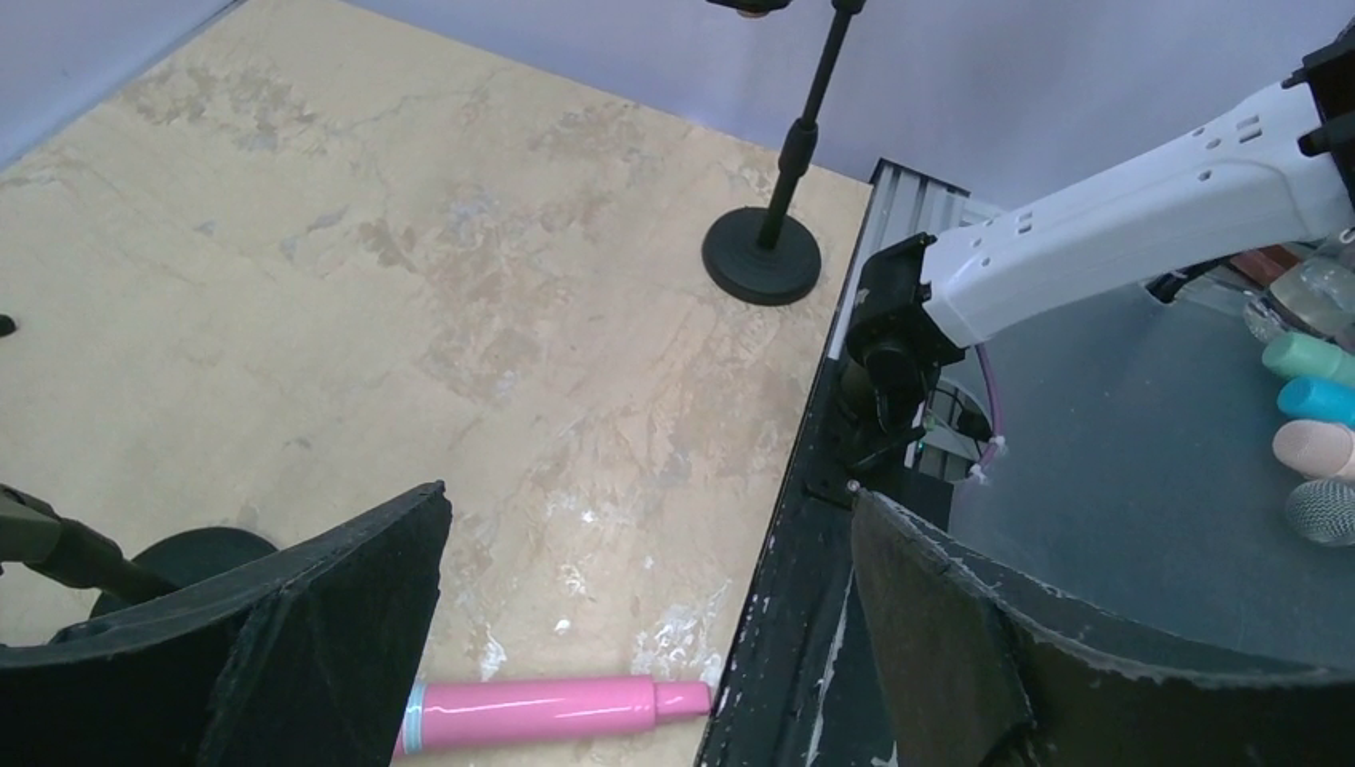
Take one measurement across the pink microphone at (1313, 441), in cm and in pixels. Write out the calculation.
Actual size ≈ 4.7 cm
Endpoints: (1312, 478), (1315, 421)
Apparent size = √((1315 - 1312)² + (478 - 421)²) = 57 px
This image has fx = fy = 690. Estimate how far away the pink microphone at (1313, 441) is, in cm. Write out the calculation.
Depth = focal length × actual size / apparent size = 690 × 4.7 / 57 = 56.9 cm
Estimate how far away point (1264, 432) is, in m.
0.595
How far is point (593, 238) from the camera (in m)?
0.623
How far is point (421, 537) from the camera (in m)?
0.127
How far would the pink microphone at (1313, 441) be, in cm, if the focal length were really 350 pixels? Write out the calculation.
Depth = focal length × actual size / apparent size = 350 × 4.7 / 57 = 28.9 cm
